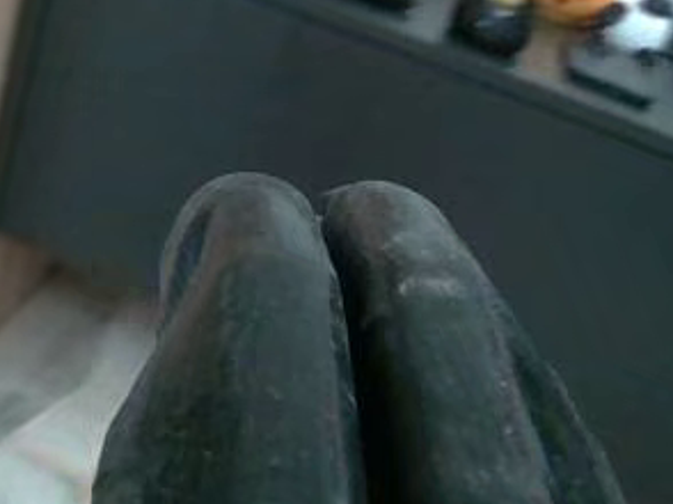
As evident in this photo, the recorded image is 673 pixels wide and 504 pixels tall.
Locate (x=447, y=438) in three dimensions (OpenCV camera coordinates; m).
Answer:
(0.007, 0.012, 0.061)

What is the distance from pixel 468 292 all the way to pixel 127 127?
0.767 m

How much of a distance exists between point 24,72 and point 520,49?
1.440ft

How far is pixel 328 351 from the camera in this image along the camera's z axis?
0.213ft

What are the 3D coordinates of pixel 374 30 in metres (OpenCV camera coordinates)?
(0.030, -0.184, 0.757)

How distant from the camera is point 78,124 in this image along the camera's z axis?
80.9 centimetres

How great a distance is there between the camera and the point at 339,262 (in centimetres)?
8.0

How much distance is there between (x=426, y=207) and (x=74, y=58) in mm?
752

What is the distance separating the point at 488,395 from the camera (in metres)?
0.064

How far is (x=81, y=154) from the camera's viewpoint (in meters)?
0.821

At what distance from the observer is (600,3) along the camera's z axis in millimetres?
972

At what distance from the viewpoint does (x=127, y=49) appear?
773 mm

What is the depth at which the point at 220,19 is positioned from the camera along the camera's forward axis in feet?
2.480

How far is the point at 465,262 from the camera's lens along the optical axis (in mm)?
78

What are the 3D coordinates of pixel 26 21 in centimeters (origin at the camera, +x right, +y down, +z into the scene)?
(-27.2, -20.1, 76.9)
